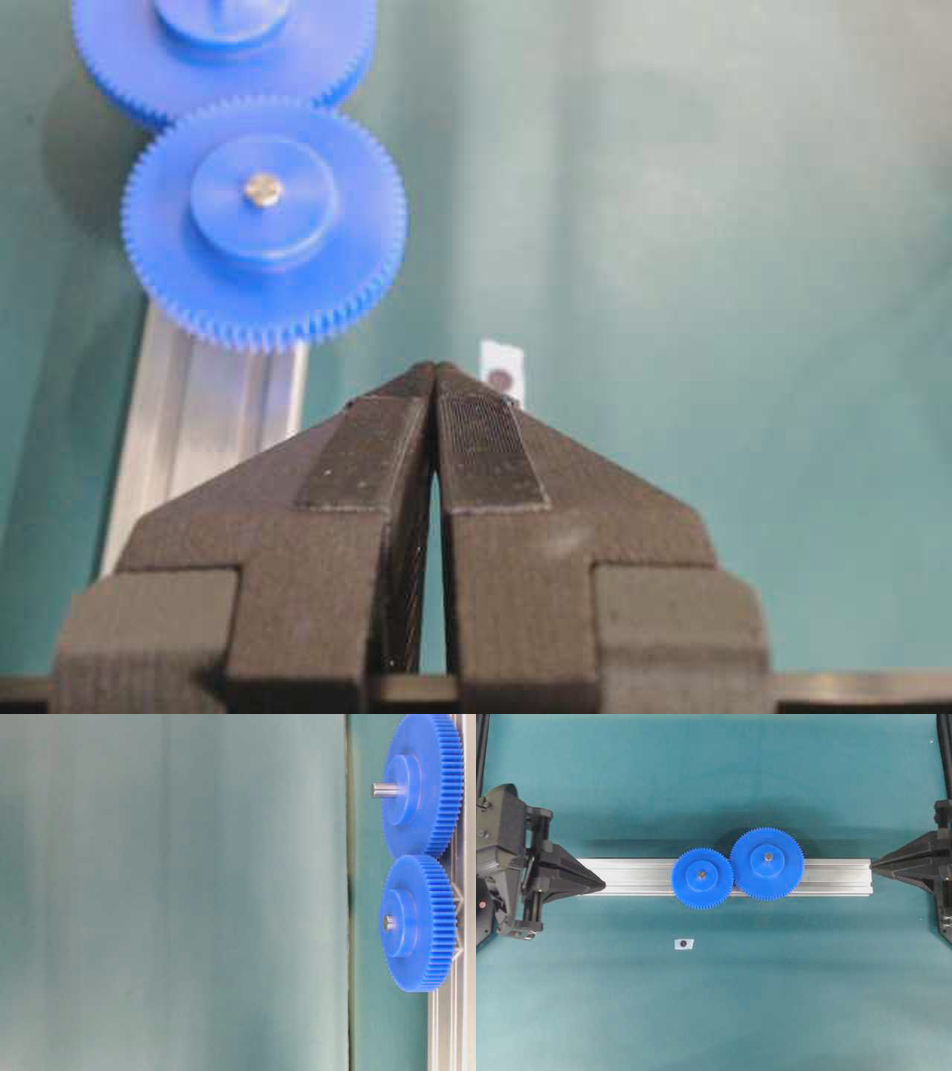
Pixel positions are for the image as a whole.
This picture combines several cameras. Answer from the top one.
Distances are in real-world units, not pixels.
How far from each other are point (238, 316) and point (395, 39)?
24.2 centimetres

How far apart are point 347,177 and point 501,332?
106 mm

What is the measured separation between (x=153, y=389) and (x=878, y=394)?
1.060 feet

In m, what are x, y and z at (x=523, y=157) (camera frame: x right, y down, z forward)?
(0.033, -0.097, 0.479)

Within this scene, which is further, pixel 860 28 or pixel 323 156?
pixel 860 28

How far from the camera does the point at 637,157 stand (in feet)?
1.61

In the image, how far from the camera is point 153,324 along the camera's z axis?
15.52 inches

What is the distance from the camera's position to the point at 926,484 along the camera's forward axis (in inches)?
16.34

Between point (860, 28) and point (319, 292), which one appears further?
point (860, 28)

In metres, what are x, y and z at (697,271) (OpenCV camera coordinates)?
(0.116, -0.039, 0.461)

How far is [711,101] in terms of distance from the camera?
0.52 metres

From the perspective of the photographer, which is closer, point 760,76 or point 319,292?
point 319,292

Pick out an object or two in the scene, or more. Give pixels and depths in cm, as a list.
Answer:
- shaft (264, 188): 34.0 cm

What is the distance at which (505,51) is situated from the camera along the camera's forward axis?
517mm

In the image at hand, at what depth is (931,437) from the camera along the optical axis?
429 millimetres

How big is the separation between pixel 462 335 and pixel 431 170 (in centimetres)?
9.5

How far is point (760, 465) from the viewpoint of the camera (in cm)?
41.0

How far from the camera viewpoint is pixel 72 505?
363mm
